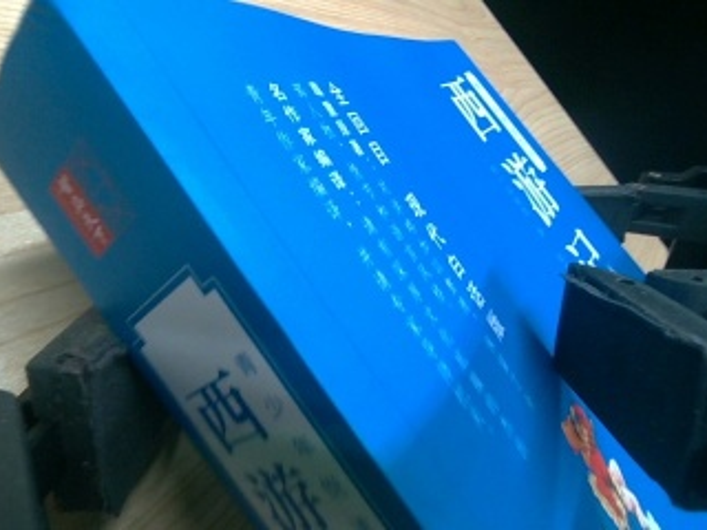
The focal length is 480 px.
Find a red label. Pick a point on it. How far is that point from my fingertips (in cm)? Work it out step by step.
Where the fingertips would meet: pixel (364, 296), depth ~ 11.4 cm
Red label: pixel (67, 191), depth ~ 6.0 cm
Ahead = object depth - fingertip depth = 6.0 - 11.4 = -5.4 cm
Right of the fingertips ~ -4.2 cm
Down from the fingertips ~ -1.7 cm
Distance = sqrt(ahead**2 + right**2 + down**2) = sqrt((-5.4)**2 + (-4.2)**2 + (-1.7)**2) = 7.0 cm
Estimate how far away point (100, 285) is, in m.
0.063
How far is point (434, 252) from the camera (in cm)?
9.0
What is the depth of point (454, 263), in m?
0.093
